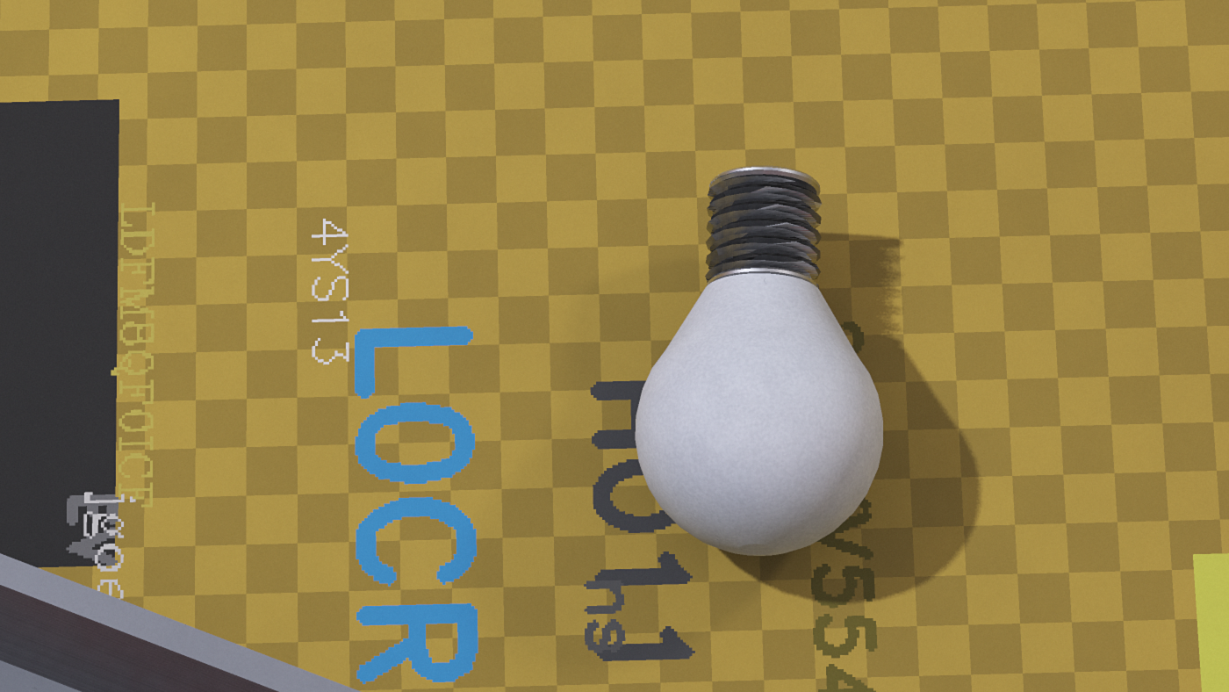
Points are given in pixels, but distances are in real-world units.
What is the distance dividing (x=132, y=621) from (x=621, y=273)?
16.3cm

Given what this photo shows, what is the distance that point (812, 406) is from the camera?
41.67 inches

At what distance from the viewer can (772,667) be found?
1.093 meters

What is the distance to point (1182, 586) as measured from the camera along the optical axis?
1099 millimetres

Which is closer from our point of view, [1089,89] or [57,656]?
[57,656]

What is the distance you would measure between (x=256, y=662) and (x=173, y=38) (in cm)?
19.0

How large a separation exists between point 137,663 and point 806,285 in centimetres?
17.0

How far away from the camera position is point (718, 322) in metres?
1.072

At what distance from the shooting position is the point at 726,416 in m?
1.057

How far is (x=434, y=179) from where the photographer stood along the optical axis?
3.716 ft

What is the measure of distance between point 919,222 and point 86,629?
8.80 inches

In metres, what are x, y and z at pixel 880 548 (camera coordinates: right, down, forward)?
(0.060, 0.045, 1.102)

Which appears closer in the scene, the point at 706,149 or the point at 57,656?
the point at 57,656

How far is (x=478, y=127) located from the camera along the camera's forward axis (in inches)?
44.75

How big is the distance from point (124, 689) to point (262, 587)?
0.150 ft

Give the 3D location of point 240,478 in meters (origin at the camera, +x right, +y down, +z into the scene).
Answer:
(-0.084, 0.030, 1.109)

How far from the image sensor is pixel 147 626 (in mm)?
1020

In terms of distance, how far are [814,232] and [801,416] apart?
0.055 metres

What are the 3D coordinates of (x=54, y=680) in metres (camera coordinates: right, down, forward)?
(-0.124, 0.074, 1.090)

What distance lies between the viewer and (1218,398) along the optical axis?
1113mm
